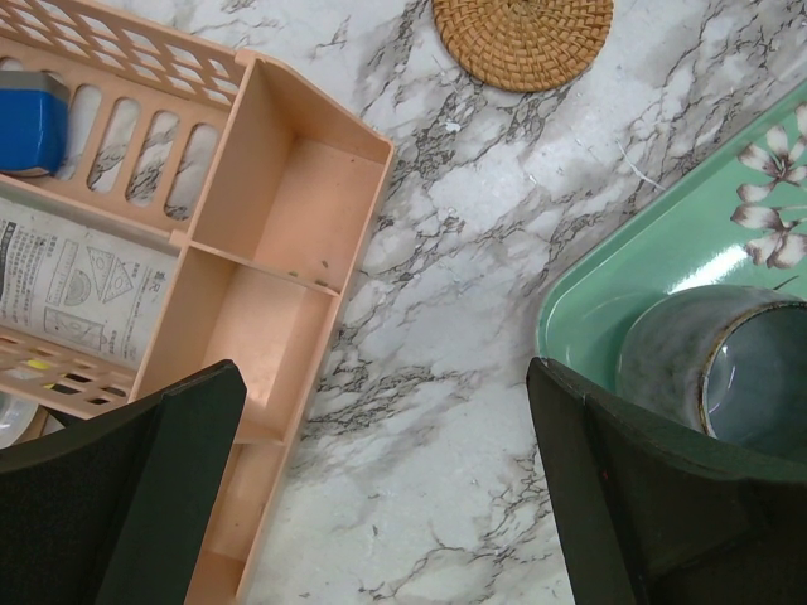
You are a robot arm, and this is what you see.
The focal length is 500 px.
What is the forward (approach-axis) distance from the jaw tips to the tray at (719, 230) in centimetres? Answer in a sentence.
=> That'd be 14.0 cm.
how far is the woven coaster at (520, 44) in front of gripper along the direction its pointing
Report lengths in centimetres. Tell me briefly.
=> 22.3 cm ahead.
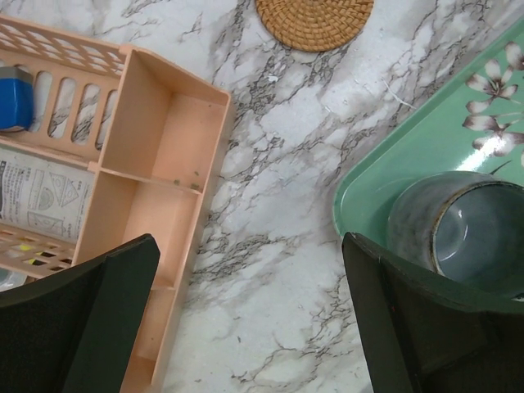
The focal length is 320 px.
What is the forward (approach-axis) distance from the jaw tips to the tray at (453, 134) in centimetres? Answer in a sentence.
=> That'd be 14.4 cm.
how far is the woven coaster at (306, 24) in front of gripper along the direction its pointing
Report lengths in centimetres. Tell me briefly.
=> 22.2 cm ahead.
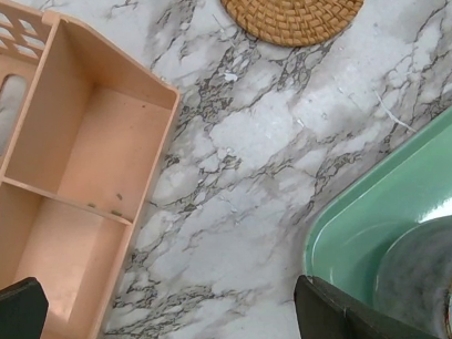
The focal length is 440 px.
What is the forward (approach-axis) distance from the jaw tips to the woven coaster at (288, 2) in centimetres? Answer in a sentence.
=> That'd be 22.6 cm.
